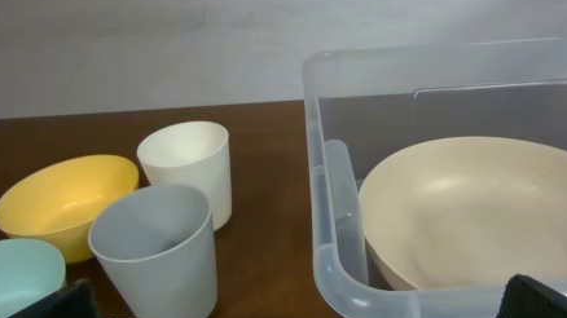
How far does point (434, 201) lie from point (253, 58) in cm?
35.7

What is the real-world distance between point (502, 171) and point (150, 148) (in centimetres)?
30.1

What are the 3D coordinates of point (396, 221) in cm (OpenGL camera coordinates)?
(8.9, -4.9, -32.4)

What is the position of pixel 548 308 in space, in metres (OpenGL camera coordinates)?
(0.050, -0.028, -0.076)

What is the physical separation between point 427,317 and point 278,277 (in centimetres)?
19.1

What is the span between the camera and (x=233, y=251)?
1.187ft

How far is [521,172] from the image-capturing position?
34.2cm

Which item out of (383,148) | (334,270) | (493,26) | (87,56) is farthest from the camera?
(87,56)

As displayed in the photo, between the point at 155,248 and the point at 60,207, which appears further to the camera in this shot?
the point at 60,207

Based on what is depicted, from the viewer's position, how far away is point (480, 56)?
0.354 m

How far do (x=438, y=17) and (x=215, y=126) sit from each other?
364 mm

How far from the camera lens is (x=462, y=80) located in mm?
367

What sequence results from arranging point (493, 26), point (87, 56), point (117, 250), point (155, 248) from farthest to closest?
point (87, 56)
point (493, 26)
point (155, 248)
point (117, 250)

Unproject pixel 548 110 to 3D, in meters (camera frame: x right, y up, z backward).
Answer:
(0.247, 0.045, -0.377)

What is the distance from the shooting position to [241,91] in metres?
0.633

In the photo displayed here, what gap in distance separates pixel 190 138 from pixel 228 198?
63 mm

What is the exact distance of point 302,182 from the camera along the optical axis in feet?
1.441

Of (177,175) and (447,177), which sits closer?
(177,175)

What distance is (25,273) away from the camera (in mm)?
335

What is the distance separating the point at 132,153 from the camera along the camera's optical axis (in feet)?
1.775

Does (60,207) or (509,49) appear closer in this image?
(509,49)

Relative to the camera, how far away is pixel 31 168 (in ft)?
1.763

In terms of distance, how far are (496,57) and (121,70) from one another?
512 mm
